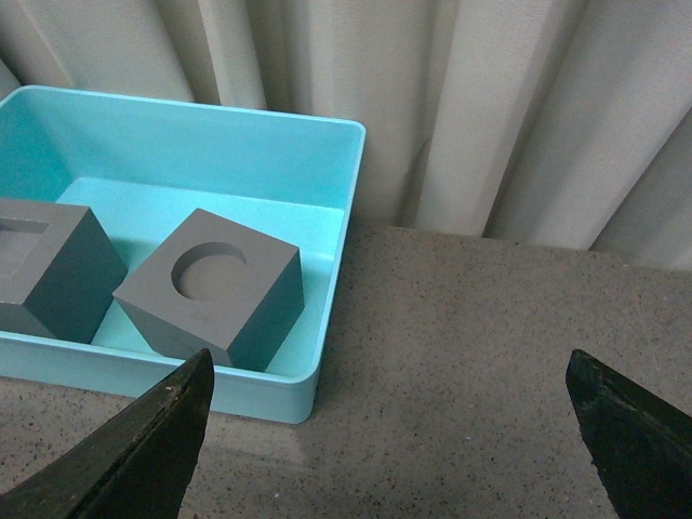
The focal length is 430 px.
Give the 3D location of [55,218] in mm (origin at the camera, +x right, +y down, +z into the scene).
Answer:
(-213, -34, 312)

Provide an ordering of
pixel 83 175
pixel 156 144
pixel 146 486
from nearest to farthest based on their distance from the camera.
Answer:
pixel 146 486 < pixel 156 144 < pixel 83 175

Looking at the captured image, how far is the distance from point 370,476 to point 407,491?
26 millimetres

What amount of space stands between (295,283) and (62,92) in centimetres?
28.0

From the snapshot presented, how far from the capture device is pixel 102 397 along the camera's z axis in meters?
0.313

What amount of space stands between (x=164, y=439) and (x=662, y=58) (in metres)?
0.365

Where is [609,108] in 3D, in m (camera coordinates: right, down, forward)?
(0.202, -0.121, 0.329)

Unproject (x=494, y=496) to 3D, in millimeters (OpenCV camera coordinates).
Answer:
(97, 153, 282)

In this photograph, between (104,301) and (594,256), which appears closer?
(104,301)

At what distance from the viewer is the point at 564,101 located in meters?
0.356

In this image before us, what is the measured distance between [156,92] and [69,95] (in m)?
0.082

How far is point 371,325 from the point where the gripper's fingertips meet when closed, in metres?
0.260

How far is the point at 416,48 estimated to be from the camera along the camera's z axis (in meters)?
0.338

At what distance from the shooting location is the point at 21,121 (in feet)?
1.260

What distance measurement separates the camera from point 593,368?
91 millimetres

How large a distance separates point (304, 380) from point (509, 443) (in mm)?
173

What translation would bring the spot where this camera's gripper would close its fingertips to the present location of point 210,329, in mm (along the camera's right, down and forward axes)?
(-91, 17, 159)

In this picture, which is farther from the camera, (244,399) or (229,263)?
(229,263)

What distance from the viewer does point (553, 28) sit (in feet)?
0.889

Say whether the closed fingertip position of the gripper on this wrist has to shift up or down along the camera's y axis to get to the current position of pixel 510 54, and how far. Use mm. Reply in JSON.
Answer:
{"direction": "up", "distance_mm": 163}

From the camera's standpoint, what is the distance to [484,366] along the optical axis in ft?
1.114

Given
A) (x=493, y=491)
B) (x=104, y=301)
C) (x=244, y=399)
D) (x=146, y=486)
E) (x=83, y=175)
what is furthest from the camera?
(x=83, y=175)

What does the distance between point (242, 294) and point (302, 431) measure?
109 mm

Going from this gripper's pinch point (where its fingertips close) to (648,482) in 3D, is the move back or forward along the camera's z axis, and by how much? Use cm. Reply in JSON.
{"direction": "back", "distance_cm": 2.4}

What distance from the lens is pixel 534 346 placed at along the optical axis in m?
0.352

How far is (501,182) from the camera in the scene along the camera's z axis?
0.393 m
